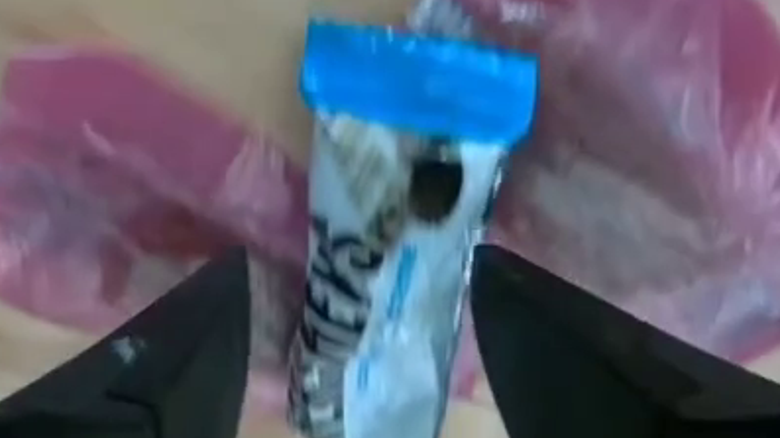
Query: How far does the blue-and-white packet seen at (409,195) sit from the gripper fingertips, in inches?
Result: 0.9 inches
